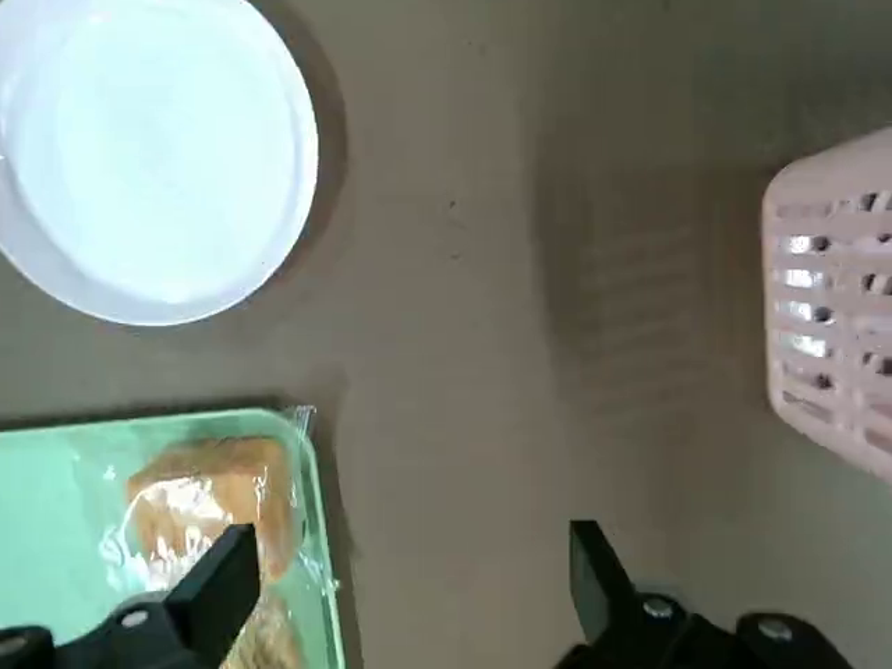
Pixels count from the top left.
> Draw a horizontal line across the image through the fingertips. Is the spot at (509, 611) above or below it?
below
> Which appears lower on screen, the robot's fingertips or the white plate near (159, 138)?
the robot's fingertips
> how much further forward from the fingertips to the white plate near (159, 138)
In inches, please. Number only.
6.0
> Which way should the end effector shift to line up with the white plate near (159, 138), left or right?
left
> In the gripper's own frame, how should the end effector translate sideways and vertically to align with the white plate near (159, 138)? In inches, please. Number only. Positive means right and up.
-5.8, 5.7
